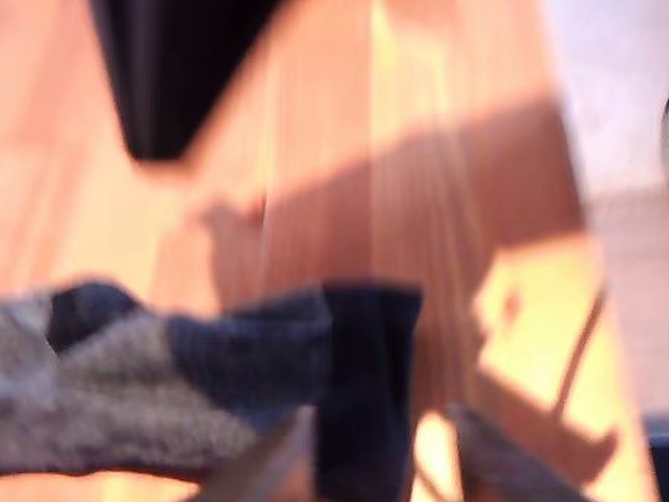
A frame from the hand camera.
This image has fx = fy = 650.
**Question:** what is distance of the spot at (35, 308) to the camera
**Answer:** 27.0 centimeters

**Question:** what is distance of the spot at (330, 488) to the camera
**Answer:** 20.2 centimeters

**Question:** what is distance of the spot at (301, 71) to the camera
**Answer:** 33.7 centimeters

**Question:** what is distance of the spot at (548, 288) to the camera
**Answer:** 24.1 centimeters

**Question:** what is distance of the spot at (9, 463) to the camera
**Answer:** 23.4 centimeters

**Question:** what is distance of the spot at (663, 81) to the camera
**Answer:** 134.5 centimeters

